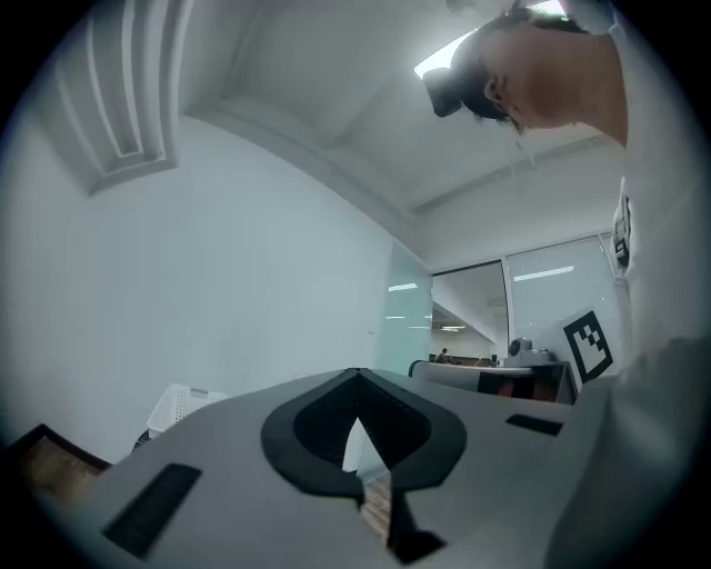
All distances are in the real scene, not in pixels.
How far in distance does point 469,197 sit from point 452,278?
1.271 meters

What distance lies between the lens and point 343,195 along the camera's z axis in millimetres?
1657

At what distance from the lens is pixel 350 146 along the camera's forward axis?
1.686 meters

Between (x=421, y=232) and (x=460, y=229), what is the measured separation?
60.9 centimetres

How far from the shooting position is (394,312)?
1551 millimetres

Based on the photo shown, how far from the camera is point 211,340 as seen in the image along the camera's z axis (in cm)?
71.7

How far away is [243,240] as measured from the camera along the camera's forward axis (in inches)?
35.45

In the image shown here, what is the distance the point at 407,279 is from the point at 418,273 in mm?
233

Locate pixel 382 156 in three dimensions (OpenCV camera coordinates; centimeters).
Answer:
(33.6, -162.7, 177.7)

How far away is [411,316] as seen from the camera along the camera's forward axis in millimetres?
1678

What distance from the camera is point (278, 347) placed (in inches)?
36.83

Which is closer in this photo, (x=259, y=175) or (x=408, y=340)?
(x=259, y=175)

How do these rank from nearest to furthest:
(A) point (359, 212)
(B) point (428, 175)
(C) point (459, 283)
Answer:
(A) point (359, 212)
(B) point (428, 175)
(C) point (459, 283)

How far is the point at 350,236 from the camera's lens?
142.2cm

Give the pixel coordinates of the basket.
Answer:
(179, 402)

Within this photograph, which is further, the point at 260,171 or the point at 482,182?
the point at 482,182

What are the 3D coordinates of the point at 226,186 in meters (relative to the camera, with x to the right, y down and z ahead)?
(-0.859, -0.661, 0.846)

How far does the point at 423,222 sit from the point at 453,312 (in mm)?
1660
